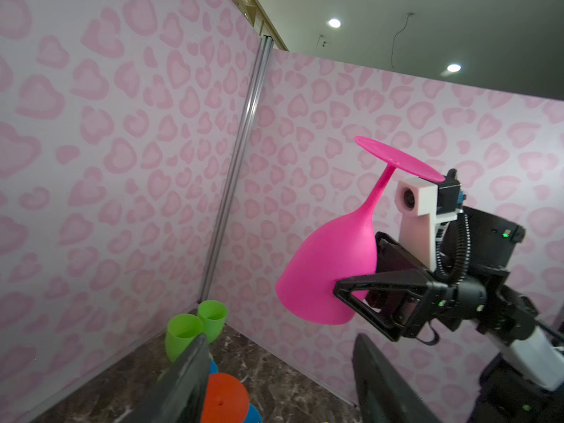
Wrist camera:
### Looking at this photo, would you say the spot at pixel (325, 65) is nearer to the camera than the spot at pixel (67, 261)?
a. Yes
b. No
b

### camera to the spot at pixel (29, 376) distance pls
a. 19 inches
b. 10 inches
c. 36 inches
a

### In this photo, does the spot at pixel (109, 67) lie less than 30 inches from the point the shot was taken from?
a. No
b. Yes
b

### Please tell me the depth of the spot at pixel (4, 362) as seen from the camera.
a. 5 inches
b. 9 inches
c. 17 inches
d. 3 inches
c

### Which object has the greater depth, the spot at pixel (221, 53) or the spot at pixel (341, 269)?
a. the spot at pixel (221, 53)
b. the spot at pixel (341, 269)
a

